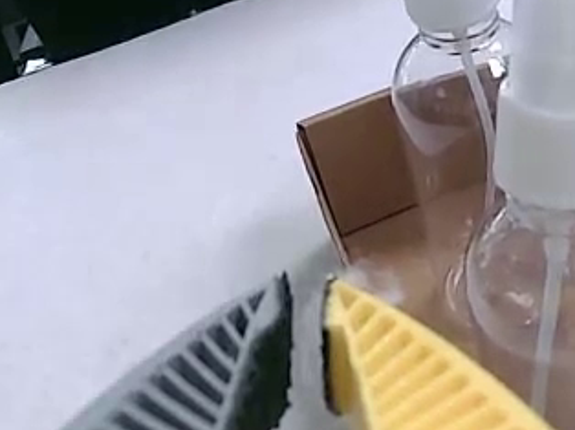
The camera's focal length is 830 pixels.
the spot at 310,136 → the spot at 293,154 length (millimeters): 65
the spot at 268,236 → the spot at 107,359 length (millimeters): 64
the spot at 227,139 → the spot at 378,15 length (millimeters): 88
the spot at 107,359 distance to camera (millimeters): 266
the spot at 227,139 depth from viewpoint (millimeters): 321
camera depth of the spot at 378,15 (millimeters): 348
